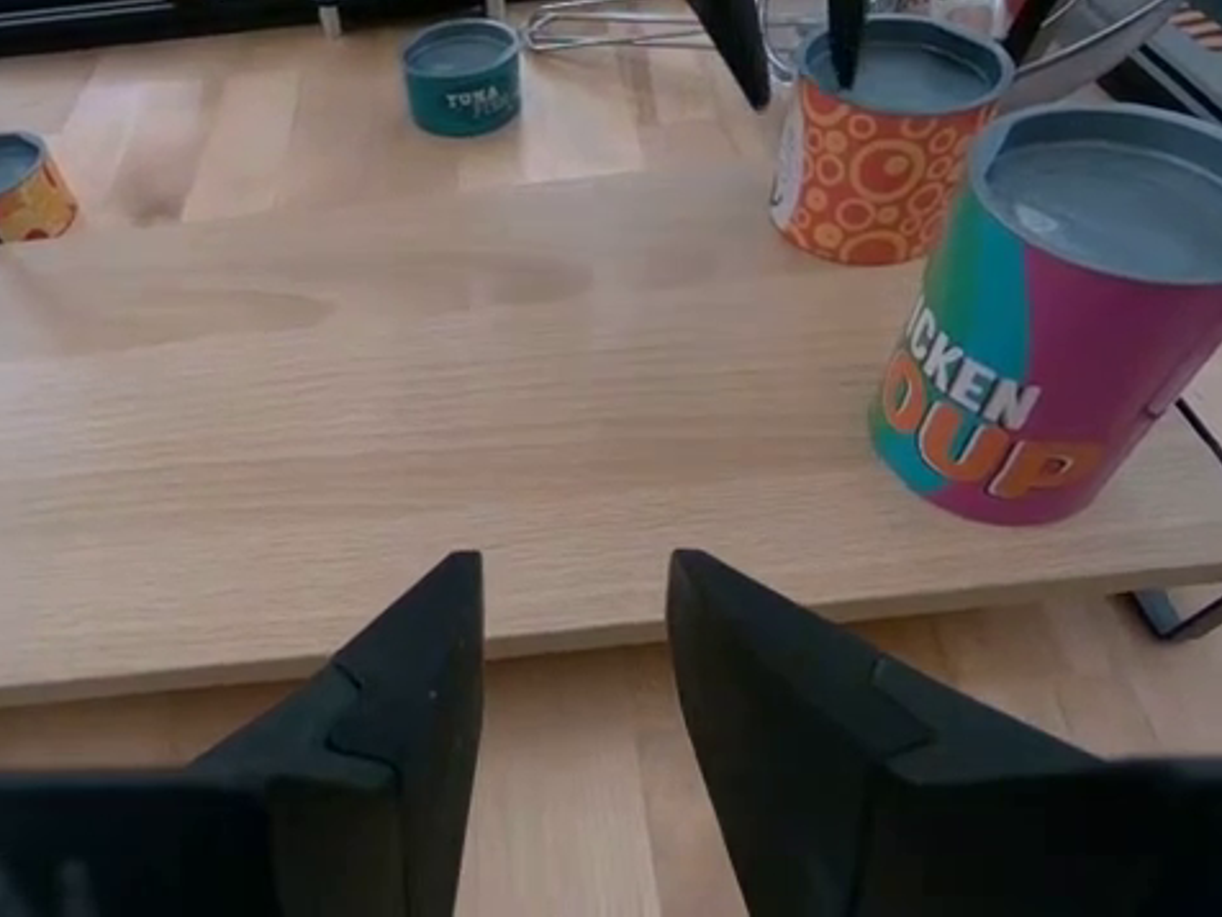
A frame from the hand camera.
### If the orange can @ (876, 134) stays put, does the pink soup can @ (1079, 317) need a nudge closer to the camera or farther from the camera to meet it?
farther

### Imagine someone sliding the pink soup can @ (1079, 317) over to the low tuna can @ (458, 75). Right or left, in the image?
left

### Answer down or up: on screen, which way is the pink soup can @ (1079, 317) from the low tuna can @ (458, 75)?
down

